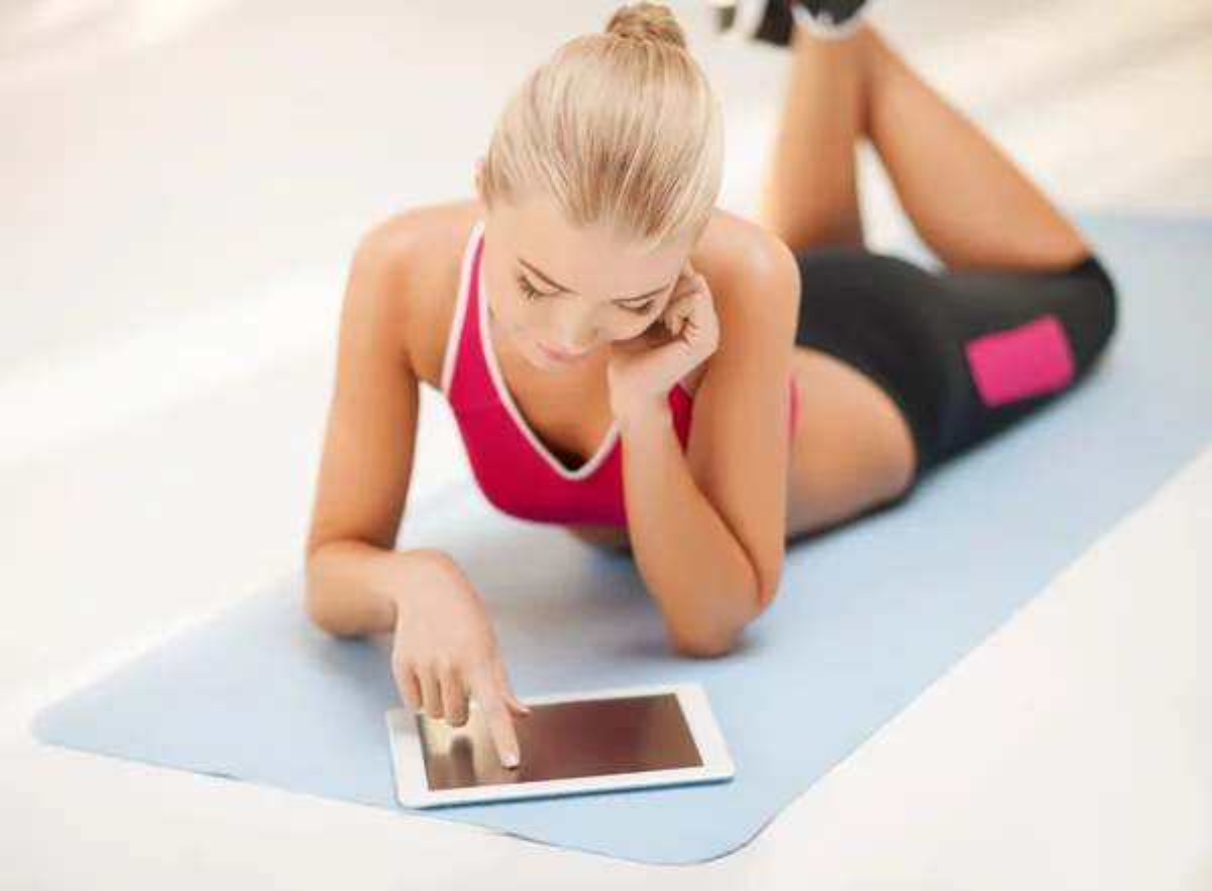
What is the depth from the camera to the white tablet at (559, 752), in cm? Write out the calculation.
Edges: (391, 759), (721, 731)
True size across the view ~ 24.2 cm
Size in pixels = sqrt((721 - 391)**2 + (759 - 731)**2) = 331 px
Focal length ~ 3460 px
Distance = focal length * true size / size in pixels = 3460 * 24.2 / 331 = 253.0 cm
